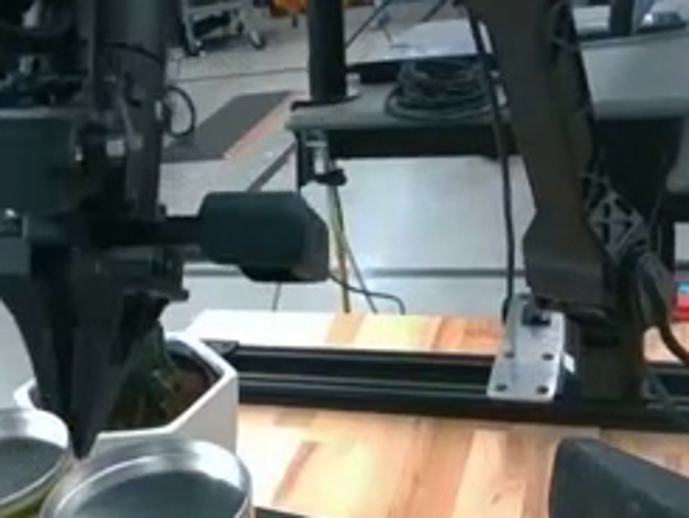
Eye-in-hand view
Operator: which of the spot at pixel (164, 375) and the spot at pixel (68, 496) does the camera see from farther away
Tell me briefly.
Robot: The spot at pixel (164, 375).
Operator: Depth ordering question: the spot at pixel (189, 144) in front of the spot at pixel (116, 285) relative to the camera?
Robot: no
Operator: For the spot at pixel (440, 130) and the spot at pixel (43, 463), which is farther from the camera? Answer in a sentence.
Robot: The farther one is the spot at pixel (440, 130).
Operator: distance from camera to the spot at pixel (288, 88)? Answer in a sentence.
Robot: I'd estimate 5503 mm.
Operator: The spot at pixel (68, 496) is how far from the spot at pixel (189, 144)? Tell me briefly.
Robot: Roughly 4584 mm.
